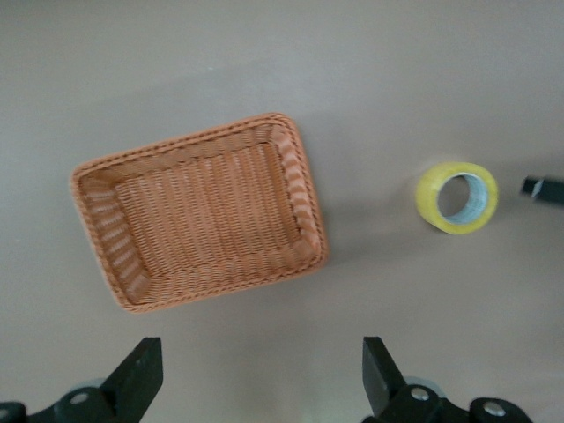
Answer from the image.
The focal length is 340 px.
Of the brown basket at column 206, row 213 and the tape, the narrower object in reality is the tape.
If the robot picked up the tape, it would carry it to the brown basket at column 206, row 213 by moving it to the left in the frame.
